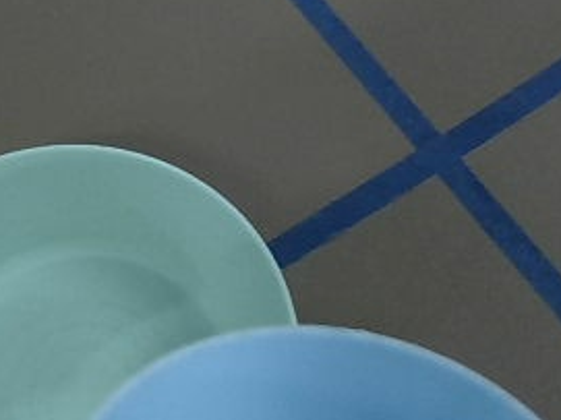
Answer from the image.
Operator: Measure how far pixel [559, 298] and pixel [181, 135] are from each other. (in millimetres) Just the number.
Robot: 125
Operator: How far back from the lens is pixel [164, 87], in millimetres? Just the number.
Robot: 309
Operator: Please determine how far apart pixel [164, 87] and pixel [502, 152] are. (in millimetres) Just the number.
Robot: 110
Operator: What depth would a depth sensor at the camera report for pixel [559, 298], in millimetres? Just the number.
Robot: 290
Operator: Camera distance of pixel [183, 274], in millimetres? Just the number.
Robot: 276
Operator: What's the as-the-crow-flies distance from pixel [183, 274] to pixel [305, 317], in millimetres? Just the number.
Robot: 39
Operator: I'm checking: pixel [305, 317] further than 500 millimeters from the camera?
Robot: No.
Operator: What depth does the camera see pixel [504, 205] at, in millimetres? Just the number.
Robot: 301
